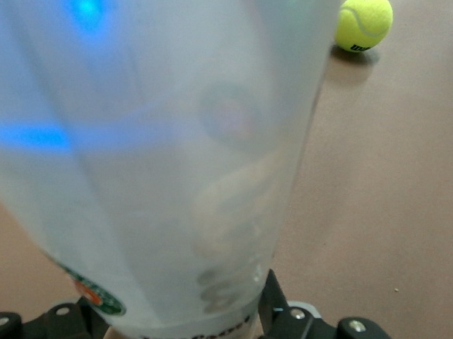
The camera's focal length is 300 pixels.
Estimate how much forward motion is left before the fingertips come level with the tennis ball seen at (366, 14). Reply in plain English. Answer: Depth-wise, along the approach, the tennis ball seen at (366, 14) lies in front of the fingers by 20.7cm.
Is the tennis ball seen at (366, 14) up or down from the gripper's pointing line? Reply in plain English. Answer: For pointing at the tennis ball seen at (366, 14), the required vertical shift in the end effector's frame is up.
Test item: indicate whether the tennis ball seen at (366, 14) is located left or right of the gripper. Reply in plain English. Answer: The tennis ball seen at (366, 14) lies to the gripper's right.
